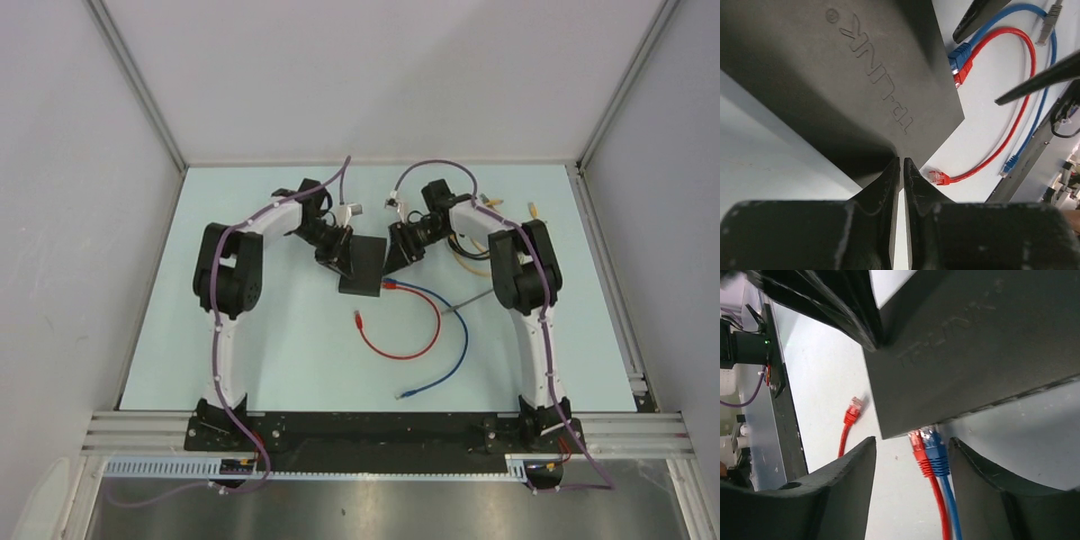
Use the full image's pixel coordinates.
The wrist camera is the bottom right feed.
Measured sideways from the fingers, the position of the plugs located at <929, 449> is 0.5 inches to the right.
